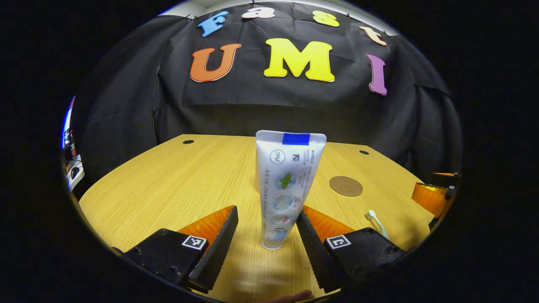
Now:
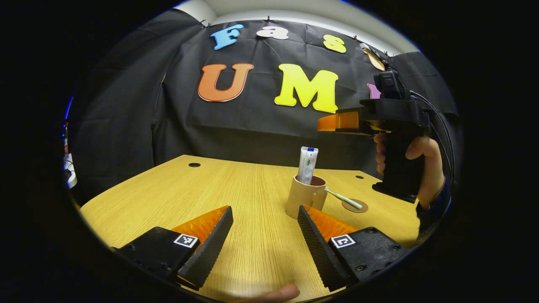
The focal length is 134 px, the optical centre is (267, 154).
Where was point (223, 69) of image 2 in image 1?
[212, 52]
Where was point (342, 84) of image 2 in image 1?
[338, 54]
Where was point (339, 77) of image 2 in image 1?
[333, 47]
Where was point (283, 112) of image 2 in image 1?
[274, 83]
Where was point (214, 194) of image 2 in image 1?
[195, 165]
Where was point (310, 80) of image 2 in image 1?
[300, 51]
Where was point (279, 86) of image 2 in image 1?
[268, 59]
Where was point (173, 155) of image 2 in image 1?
[173, 136]
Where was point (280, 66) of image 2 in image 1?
[267, 41]
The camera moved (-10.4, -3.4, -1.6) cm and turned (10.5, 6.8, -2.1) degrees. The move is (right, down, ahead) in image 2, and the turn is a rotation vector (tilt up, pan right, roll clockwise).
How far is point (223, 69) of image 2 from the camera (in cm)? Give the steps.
In image 1: (212, 52)
Lens distortion: too large to triangulate
Depth: about 55.6 cm
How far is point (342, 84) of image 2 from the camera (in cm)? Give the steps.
In image 1: (338, 54)
Lens distortion: too large to triangulate
Depth: about 58.1 cm
